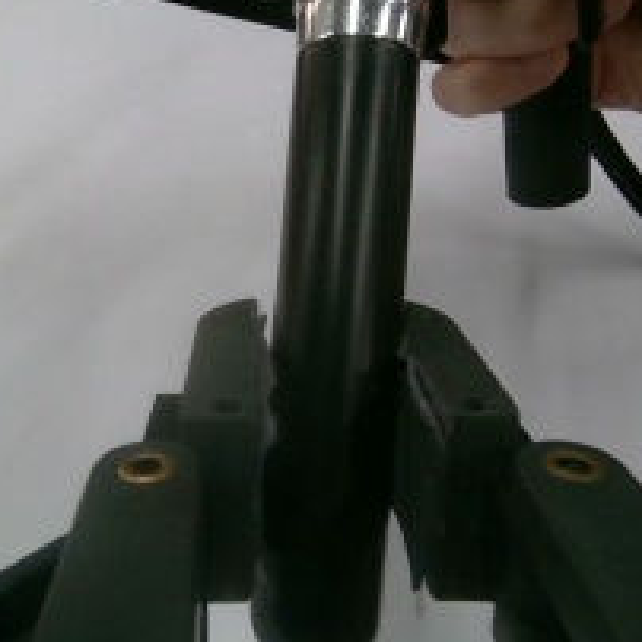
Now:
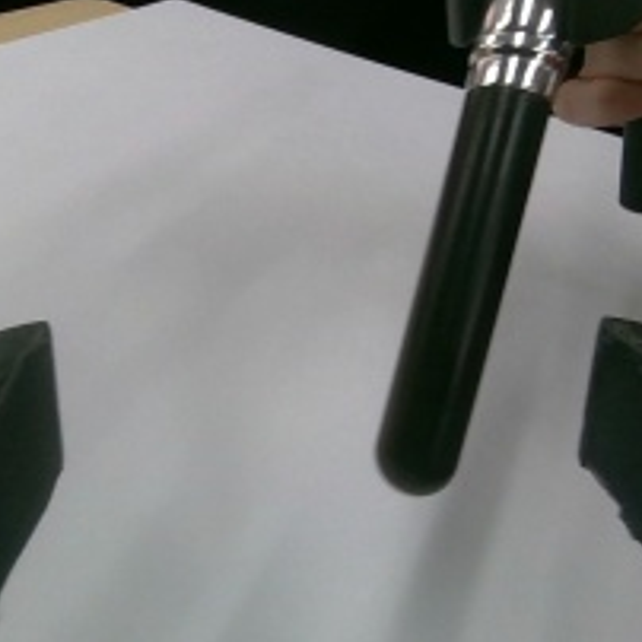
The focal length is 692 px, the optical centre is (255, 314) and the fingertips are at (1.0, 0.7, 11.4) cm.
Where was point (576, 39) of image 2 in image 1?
out of view
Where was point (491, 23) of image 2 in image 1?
out of view
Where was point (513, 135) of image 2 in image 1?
[375, 93]
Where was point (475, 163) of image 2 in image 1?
[327, 134]
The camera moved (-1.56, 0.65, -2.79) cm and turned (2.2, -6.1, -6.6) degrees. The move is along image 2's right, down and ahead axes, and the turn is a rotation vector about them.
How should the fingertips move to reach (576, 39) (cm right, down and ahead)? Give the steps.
Same point in image 1: out of view, so can't triangulate
Depth by eye: about 12.4 cm
Right of the camera = (x - centre x) * depth / focal length = (576 - 255) * 12.4 / 692 = 5.8 cm
Down from the camera = (y - centre y) * depth / focal length = (39 - 314) * 12.4 / 692 = -4.9 cm
Offset = (right, down, depth) - fingertips = (5.8, -4.9, 12.4) - (1.0, 0.7, 11.4) = (4.8, -5.6, 1.0) cm
Would the fingertips close on that exact spot? no
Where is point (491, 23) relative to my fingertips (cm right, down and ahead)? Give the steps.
Same point in image 1: out of view, so can't triangulate
Depth by eye: about 12.8 cm
Right of the camera = (x - centre x) * depth / focal length = (491 - 255) * 12.8 / 692 = 4.4 cm
Down from the camera = (y - centre y) * depth / focal length = (23 - 314) * 12.8 / 692 = -5.4 cm
Offset = (right, down, depth) - fingertips = (4.4, -5.4, 12.8) - (1.0, 0.7, 11.4) = (3.4, -6.1, 1.4) cm
Would the fingertips close on that exact spot? no
